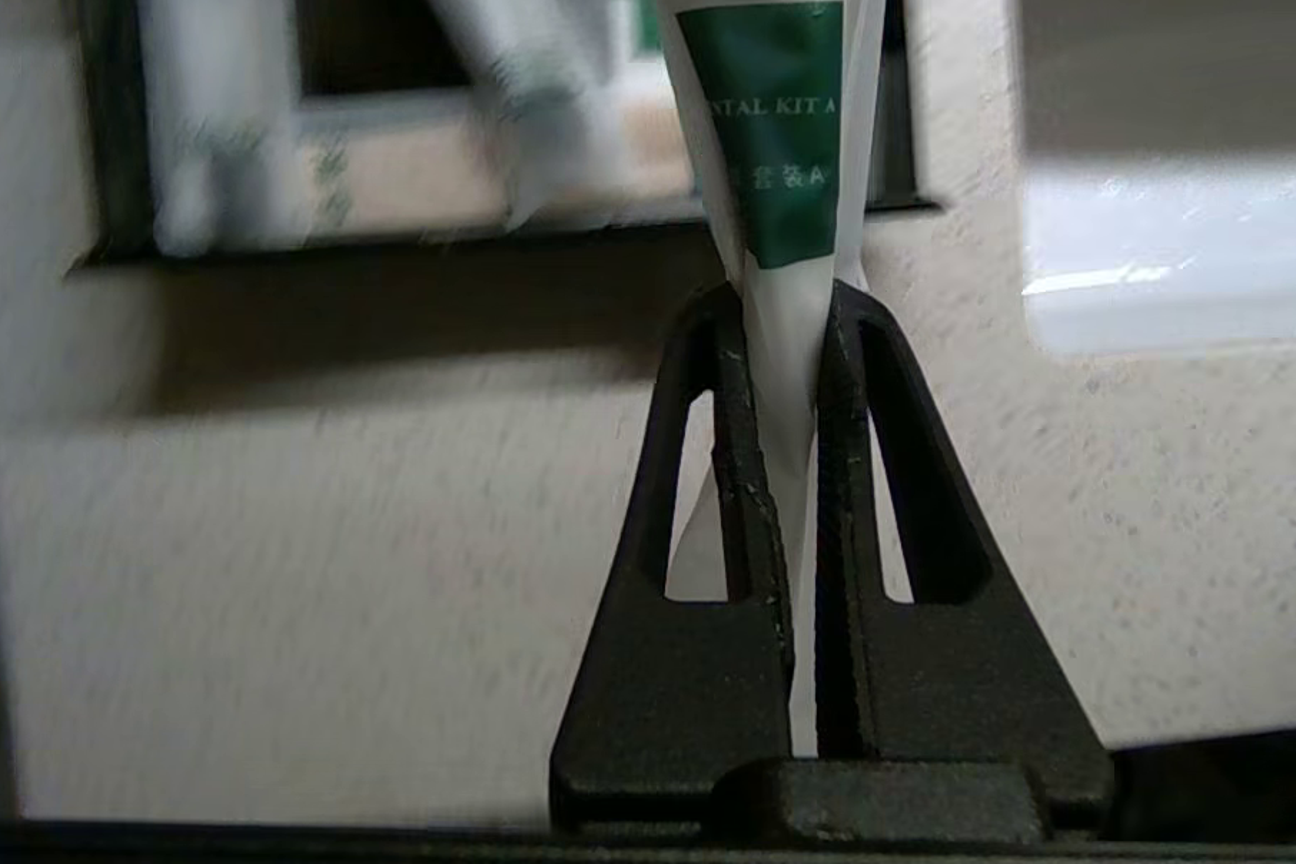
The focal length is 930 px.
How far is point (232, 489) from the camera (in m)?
0.274
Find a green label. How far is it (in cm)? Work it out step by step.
Pixel: (763, 46)
Edge pixels: (759, 4), (773, 267)
Size in pixels = sqrt((773 - 759)^2 + (267 - 4)^2) = 263 px
Actual size ≈ 3.1 cm
Distance from the camera = focal length * actual size / size in pixels = 930 * 3.1 / 263 = 11.0 cm
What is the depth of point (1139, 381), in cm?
29.5
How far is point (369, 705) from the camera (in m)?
0.280
